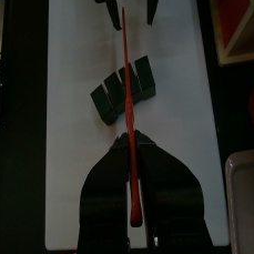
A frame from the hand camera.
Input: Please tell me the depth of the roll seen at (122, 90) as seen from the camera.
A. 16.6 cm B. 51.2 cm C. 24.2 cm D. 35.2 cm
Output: C.
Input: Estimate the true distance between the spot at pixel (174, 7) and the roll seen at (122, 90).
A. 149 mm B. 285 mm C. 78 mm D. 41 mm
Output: A.
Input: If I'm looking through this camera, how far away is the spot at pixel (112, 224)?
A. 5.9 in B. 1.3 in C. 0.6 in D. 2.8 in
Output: D.
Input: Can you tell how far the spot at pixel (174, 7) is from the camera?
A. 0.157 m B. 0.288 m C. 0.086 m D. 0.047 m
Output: B.
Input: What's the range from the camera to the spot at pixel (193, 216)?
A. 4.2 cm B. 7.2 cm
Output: B.
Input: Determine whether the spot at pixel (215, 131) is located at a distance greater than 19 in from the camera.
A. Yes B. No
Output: B.
